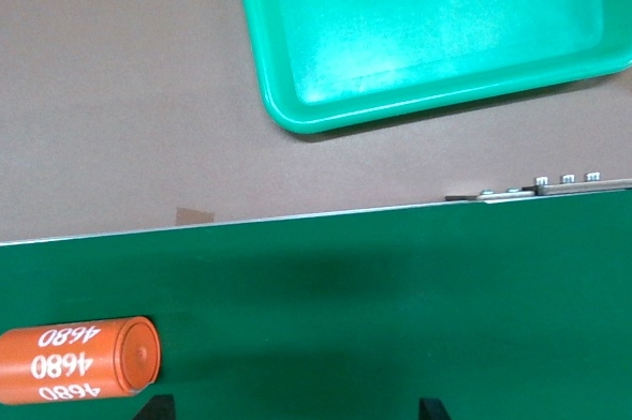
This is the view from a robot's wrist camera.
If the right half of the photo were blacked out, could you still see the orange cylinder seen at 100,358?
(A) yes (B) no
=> A
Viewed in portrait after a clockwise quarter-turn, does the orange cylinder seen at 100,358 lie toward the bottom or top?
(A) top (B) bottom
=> A
